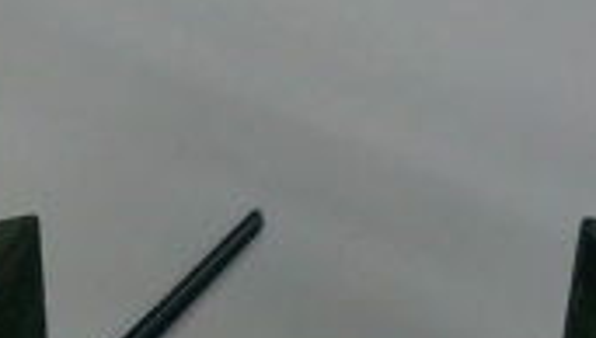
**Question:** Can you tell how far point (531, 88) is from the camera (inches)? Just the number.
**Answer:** 9.0

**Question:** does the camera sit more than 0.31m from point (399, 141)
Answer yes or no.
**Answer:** no

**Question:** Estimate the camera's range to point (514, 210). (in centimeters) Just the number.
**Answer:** 21.6

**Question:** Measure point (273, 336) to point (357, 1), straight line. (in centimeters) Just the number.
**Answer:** 10.2

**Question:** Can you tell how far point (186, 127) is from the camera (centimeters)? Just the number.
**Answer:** 20.6

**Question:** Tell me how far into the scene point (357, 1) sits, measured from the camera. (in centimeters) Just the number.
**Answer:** 22.9

